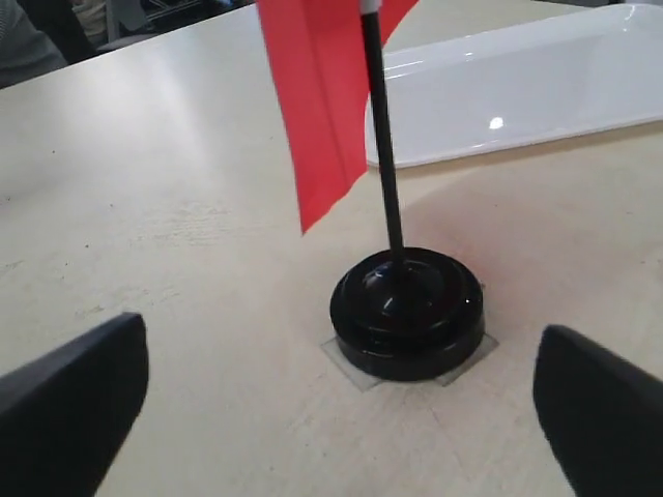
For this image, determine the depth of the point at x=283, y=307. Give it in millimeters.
252
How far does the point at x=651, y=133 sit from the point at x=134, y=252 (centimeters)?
32.2
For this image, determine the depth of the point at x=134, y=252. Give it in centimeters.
32.0
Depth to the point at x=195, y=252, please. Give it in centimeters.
30.6
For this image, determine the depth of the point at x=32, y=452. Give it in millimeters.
64
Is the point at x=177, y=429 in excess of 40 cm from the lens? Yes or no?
no
